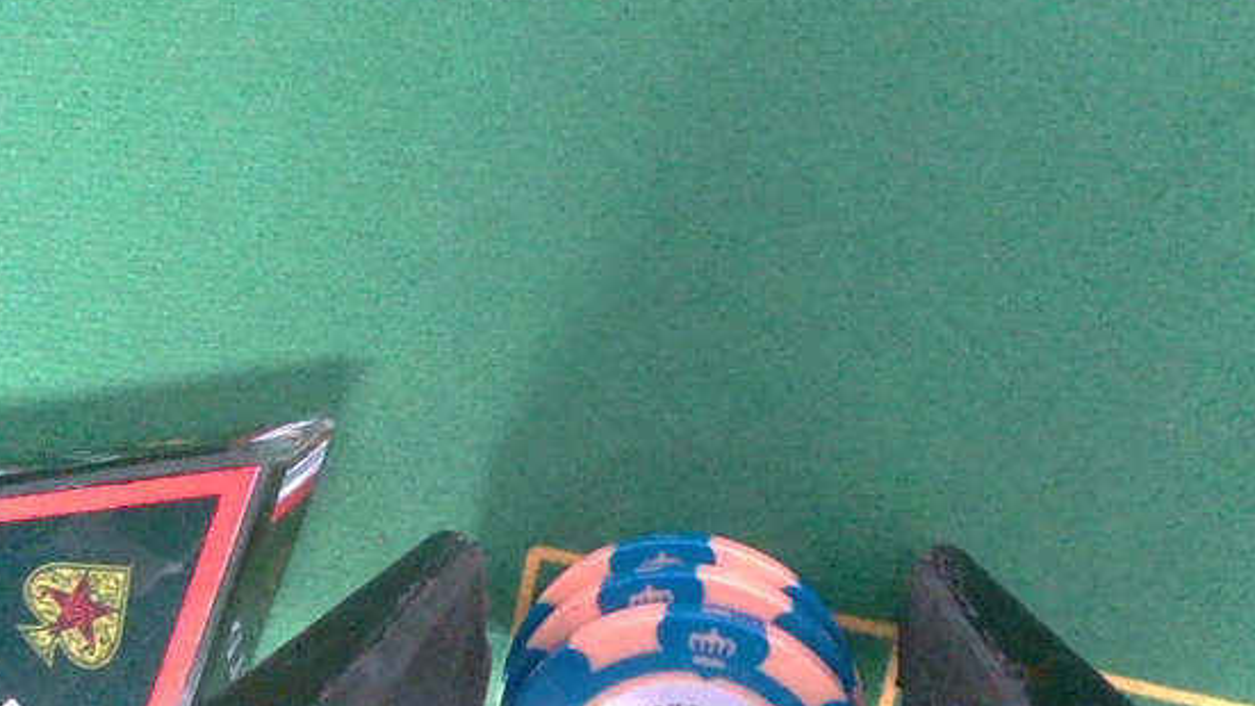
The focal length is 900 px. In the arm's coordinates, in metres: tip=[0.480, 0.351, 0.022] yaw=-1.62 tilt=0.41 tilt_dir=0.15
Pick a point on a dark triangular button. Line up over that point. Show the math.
Dark triangular button: at (101, 606)
Where the gripper would land: (703, 590)
Gap right in the image ≈ -0.064 m
Gap up in the image ≈ -0.002 m
Image right, in the arm's axes = (cos(yaw), sin(yaw)) = (cos(-1.62), sin(-1.62)) = (-0.049, -0.999)
Image up, in the arm's axes = (-sin(yaw), cos(yaw)) = (0.999, -0.049)
Move = gap right · image right + gap up · image up = -0.064 · (-0.049, -0.999) + (-0.002) · (0.999, -0.049) = (0.001, 0.064) m
Target = tip + move = (0.480, 0.351) + (0.001, 0.064) = (0.481, 0.415) m
Length of the move = √(0.001² + 0.064²) = 0.064 m
Lined up before moving (within 0.02 m)? 0.064 ≥ 0.02, so no
